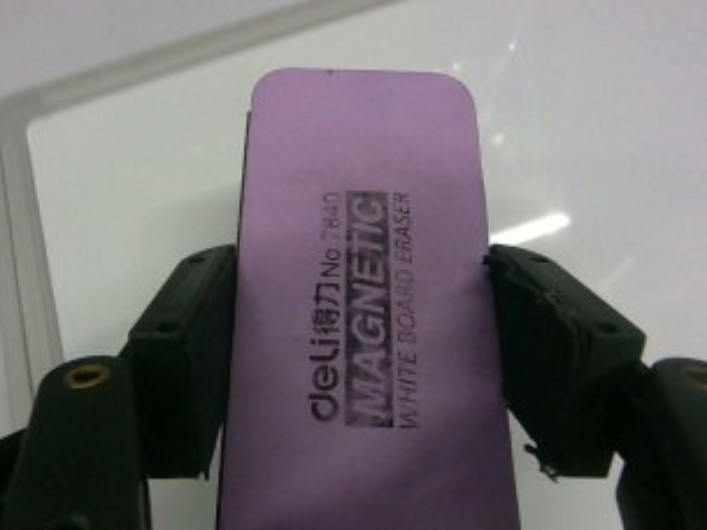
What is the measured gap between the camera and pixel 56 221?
7.02 inches

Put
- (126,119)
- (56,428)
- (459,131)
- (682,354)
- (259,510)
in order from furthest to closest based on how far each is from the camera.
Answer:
(126,119) → (682,354) → (459,131) → (259,510) → (56,428)

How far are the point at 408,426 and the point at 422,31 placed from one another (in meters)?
0.19

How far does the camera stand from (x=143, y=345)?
2.59 inches

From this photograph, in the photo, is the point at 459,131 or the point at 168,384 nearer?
the point at 168,384

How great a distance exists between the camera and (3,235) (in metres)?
0.18

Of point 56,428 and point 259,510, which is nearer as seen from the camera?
point 56,428

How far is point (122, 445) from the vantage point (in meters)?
0.05

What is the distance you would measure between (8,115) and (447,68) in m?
0.18

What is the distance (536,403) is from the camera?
7.9cm

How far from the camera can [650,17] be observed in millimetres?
225

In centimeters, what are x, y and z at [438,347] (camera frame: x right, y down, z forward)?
(1.4, 1.4, 8.6)

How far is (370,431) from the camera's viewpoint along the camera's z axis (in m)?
0.08

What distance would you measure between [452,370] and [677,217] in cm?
13.8

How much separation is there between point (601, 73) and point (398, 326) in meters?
0.18

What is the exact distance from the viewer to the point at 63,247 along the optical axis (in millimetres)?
173

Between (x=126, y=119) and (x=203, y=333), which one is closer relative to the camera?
(x=203, y=333)

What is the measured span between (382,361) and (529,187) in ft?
0.41

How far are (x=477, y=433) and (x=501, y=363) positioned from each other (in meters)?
0.01

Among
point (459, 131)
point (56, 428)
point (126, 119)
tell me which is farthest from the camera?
point (126, 119)

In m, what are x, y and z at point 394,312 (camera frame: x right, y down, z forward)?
(0.007, 0.008, 0.087)

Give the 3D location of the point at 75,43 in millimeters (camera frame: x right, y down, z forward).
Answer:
(-132, -106, 230)

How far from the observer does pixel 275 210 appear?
93 mm
